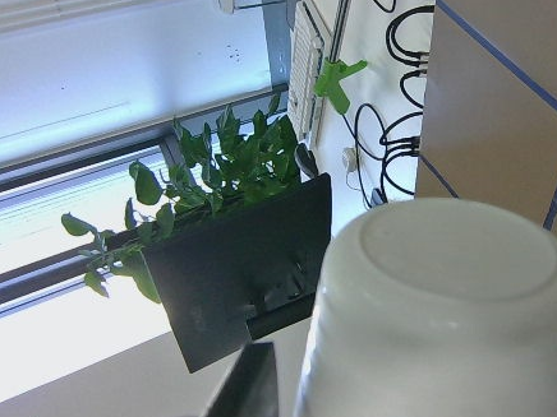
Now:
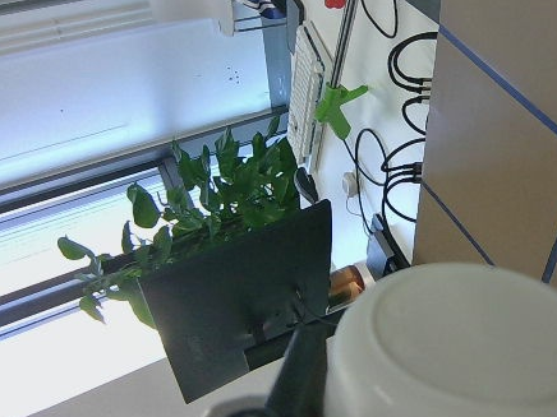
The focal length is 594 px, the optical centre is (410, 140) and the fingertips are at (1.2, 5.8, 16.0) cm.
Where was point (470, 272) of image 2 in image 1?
[450, 204]
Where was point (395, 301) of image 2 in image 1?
[381, 226]
